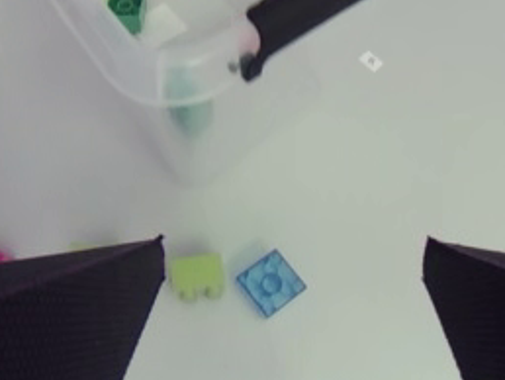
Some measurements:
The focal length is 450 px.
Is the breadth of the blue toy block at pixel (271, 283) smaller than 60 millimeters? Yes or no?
yes

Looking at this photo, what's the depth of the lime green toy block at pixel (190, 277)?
245 millimeters

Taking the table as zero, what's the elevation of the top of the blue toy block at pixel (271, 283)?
23 millimeters

